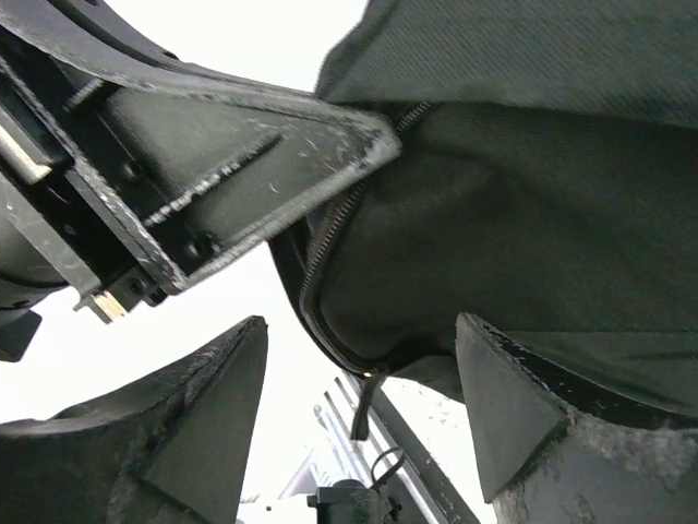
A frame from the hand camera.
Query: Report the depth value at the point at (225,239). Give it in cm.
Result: I'd say 15.5 cm.
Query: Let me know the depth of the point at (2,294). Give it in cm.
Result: It's 17.0 cm away.
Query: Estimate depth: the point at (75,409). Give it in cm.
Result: Roughly 7.7 cm.
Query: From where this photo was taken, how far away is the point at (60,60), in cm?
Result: The depth is 12.6 cm.
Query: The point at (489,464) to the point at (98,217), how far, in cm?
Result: Estimated: 13.5 cm.
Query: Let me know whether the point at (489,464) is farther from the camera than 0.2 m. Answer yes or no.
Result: no
